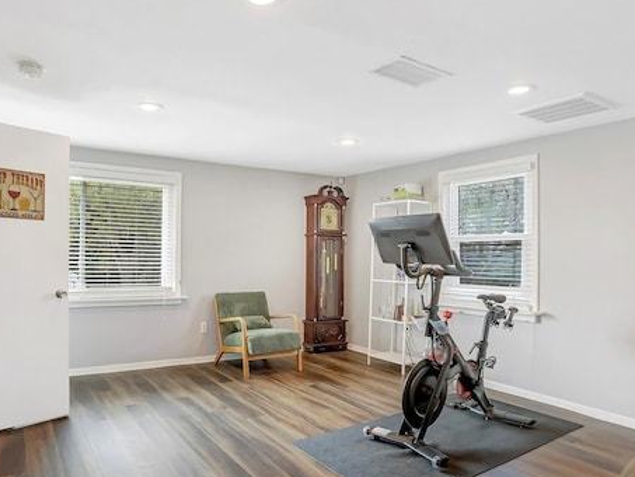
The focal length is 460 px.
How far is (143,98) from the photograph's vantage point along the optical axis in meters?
3.08

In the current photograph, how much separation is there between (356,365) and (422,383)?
2.24 meters

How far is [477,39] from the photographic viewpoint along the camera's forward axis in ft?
7.76

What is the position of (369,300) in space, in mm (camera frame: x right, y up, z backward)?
(625, -779, -5825)

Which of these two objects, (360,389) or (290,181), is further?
(290,181)

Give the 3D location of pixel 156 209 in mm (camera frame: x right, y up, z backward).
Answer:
(-1765, 313, -4913)

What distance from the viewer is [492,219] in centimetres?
467

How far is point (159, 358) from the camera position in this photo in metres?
4.82

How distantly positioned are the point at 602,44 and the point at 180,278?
4085 millimetres

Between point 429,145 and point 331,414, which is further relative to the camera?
point 429,145

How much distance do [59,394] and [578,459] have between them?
351 centimetres

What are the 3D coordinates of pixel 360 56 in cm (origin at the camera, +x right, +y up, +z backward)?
(22, 95, -251)

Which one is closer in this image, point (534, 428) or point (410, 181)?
point (534, 428)

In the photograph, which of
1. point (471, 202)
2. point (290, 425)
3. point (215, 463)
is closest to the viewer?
point (215, 463)

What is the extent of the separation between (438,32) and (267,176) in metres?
3.62

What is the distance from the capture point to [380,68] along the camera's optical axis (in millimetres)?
2670

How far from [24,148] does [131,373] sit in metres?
2.46

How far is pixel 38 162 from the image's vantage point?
3.15 metres

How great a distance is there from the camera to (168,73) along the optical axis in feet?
8.75

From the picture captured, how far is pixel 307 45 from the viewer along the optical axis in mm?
2362

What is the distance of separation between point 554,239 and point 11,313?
4285mm

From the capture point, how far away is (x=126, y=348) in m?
4.63

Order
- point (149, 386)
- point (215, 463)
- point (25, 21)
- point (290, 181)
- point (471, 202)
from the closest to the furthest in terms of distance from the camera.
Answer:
point (25, 21) → point (215, 463) → point (149, 386) → point (471, 202) → point (290, 181)
